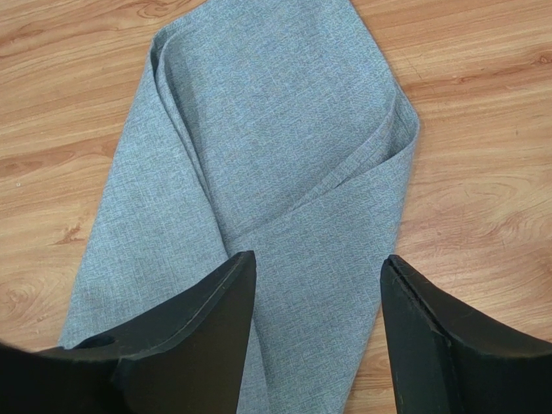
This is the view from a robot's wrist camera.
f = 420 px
<question>What distance lies between the napkin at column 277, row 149 and the tips of the gripper? (in cm)</question>
<answer>Around 16.7 centimeters</answer>
